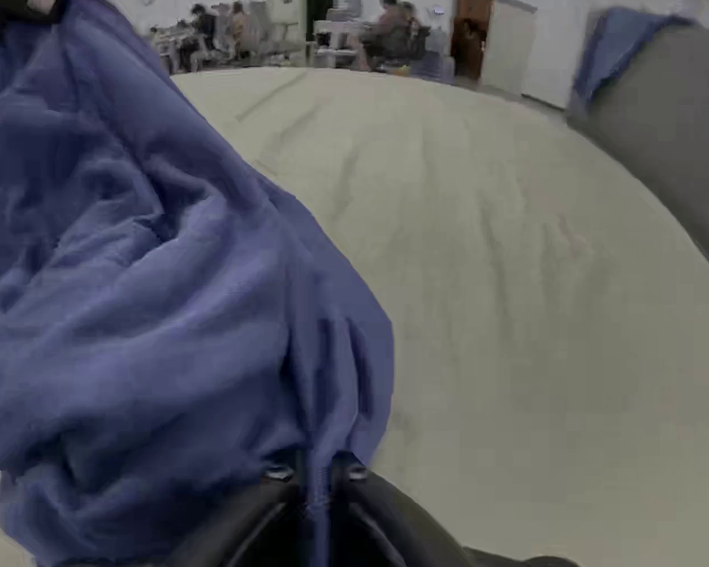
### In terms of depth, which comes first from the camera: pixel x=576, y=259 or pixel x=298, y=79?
pixel x=576, y=259

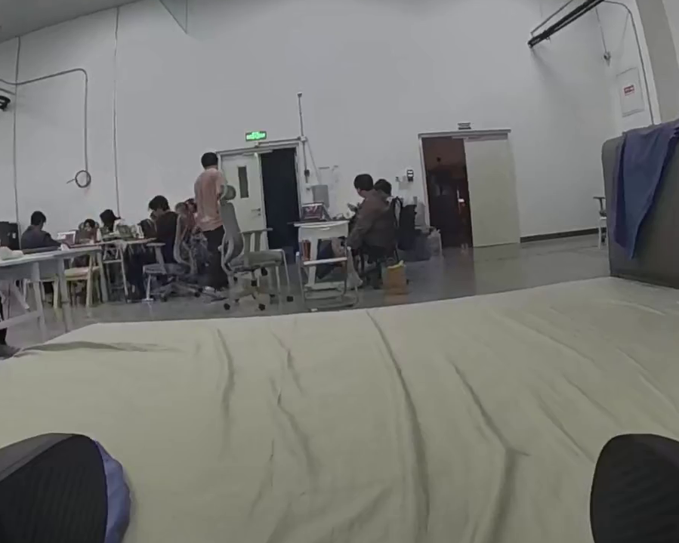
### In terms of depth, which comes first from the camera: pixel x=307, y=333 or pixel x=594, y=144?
pixel x=307, y=333

